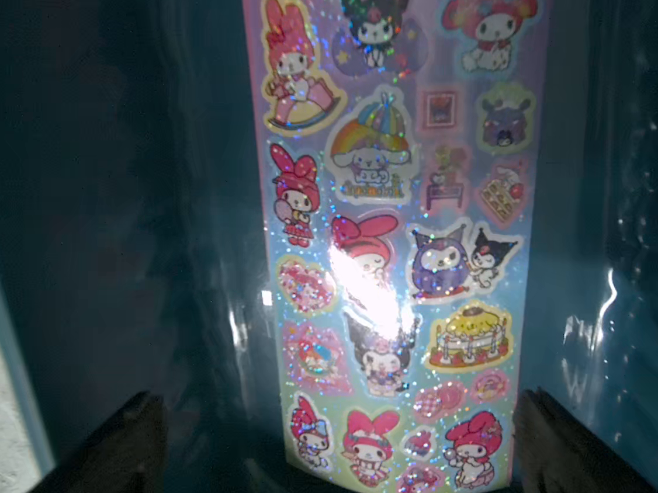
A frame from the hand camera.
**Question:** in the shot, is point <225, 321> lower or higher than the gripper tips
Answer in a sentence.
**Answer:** Point <225, 321> is higher in the shot.

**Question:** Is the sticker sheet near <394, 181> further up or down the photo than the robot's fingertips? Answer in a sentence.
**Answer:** In the photo, the sticker sheet near <394, 181> appears further up.

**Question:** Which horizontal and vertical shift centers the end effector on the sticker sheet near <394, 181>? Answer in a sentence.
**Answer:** It needs 17 millimeters right and 38 millimeters up.

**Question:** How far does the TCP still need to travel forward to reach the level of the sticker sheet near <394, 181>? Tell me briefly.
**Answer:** Close to 41 millimeters.

